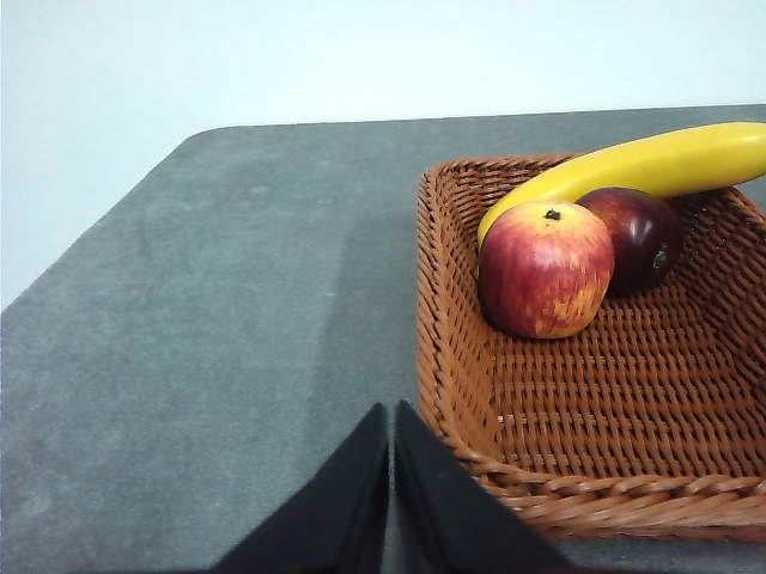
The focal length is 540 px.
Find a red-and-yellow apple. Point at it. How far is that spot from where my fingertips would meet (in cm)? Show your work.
Where the fingertips would meet: pixel (396, 418), depth ≈ 12.3 cm
Red-and-yellow apple: pixel (546, 256), depth ≈ 27.0 cm
Forward = object depth − fingertip depth = 27.0 − 12.3 = 14.7 cm
Right of the fingertips ≈ 7.6 cm
Down from the fingertips ≈ -4.5 cm
Straight-line distance = √(forward² + right² + down²) = √(14.7² + 7.6² + (-4.5)²) = 17.1 cm
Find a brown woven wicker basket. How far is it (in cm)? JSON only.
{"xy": [624, 427], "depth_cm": 25.5}
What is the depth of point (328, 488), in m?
0.085
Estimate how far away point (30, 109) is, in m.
0.687
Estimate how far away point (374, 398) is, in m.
0.289
